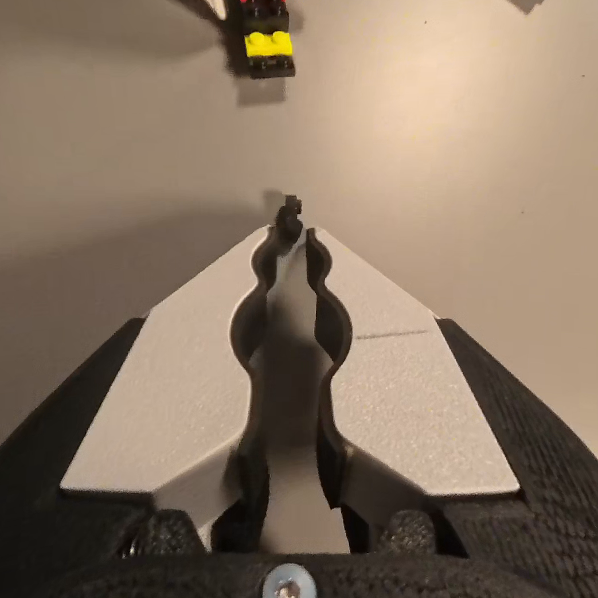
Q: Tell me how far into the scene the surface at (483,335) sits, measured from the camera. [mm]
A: 155
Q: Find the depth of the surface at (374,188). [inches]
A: 6.4
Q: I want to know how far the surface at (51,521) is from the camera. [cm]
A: 6.2
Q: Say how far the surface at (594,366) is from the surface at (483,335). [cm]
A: 3.8
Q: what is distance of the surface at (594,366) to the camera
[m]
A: 0.157
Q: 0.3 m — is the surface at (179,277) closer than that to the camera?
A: Yes.
